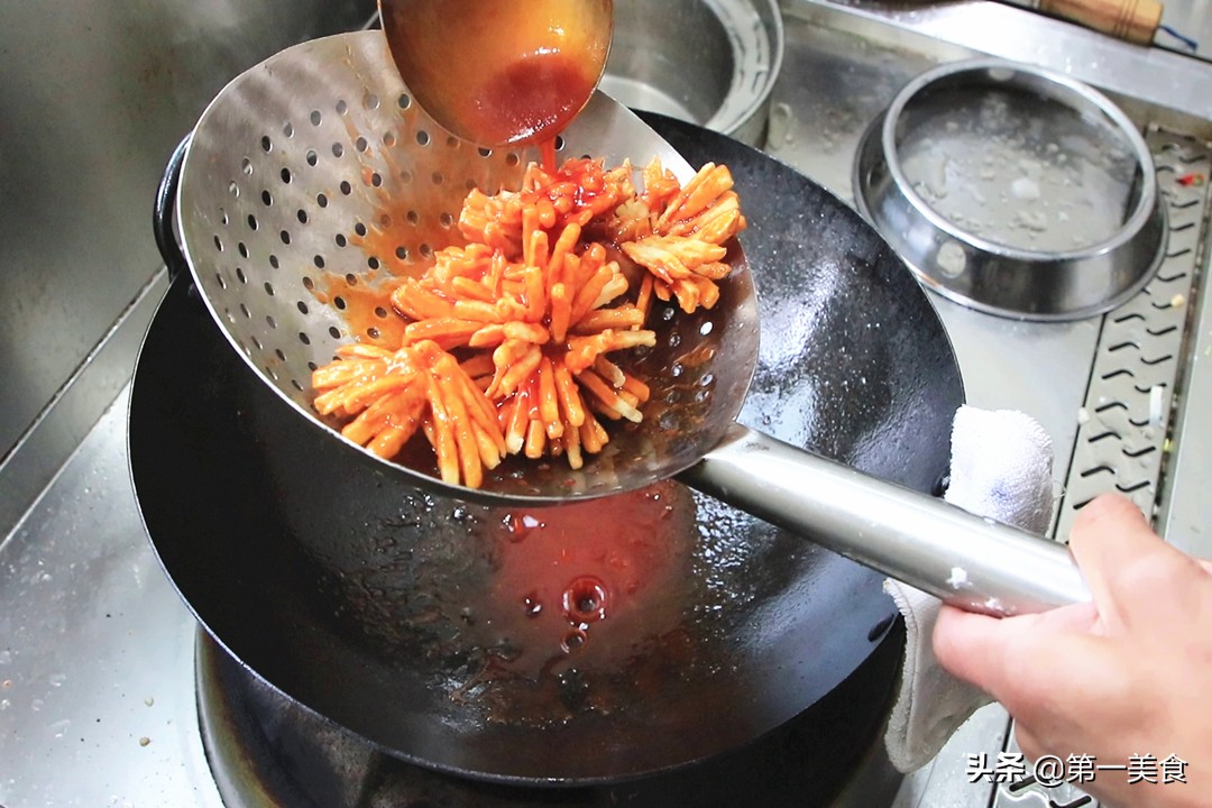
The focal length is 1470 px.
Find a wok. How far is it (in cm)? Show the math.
Position in the image: (548, 577)
Opposite edges: (191, 607), (948, 456)
Apparent span = √((948 - 191)² + (607 - 456)²) = 772 px
Physical span ≈ 34.4 cm
Distance = focal length × physical span / apparent span = 1470 × 34.4 / 772 = 65.5 cm
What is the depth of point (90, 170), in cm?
72.4
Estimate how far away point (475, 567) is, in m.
0.671
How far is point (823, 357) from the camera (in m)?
0.713
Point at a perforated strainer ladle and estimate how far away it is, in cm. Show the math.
Position in the image: (402, 192)
Opposite edges: (198, 134), (1085, 598)
Apparent span = √((1085 - 198)² + (598 - 134)²) = 1001 px
Physical span ≈ 40.8 cm
Distance = focal length × physical span / apparent span = 1470 × 40.8 / 1001 = 59.9 cm
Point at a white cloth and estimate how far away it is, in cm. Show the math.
Position in the image: (1000, 497)
Opposite edges: (902, 769), (1018, 413)
Apparent span = √((1018 - 902)² + (769 - 413)²) = 374 px
Physical span ≈ 15.2 cm
Distance = focal length × physical span / apparent span = 1470 × 15.2 / 374 = 59.7 cm
